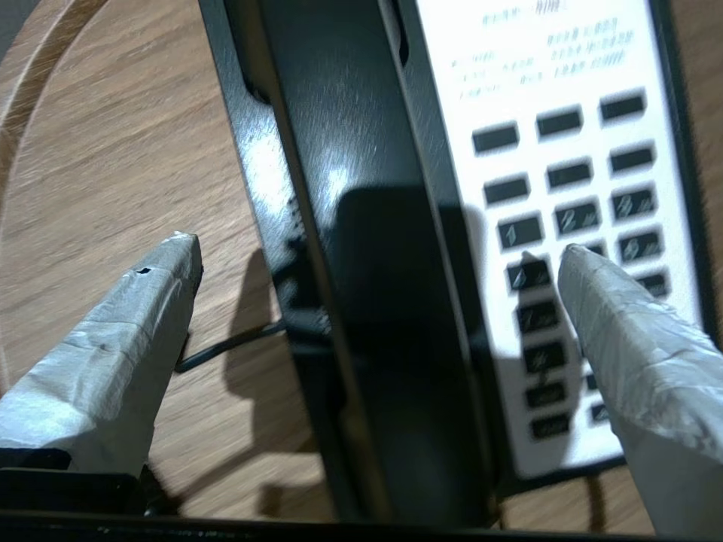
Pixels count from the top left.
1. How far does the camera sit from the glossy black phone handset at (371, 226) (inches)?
5.0 inches
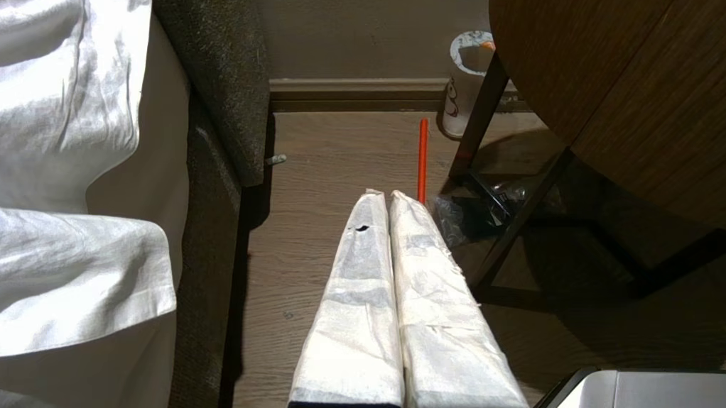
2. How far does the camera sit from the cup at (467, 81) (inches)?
30.2 inches
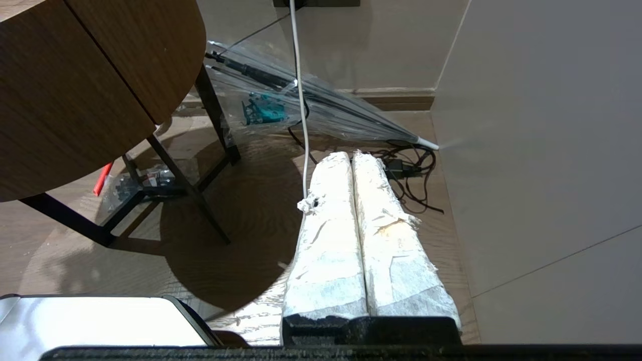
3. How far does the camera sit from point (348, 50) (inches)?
29.4 inches
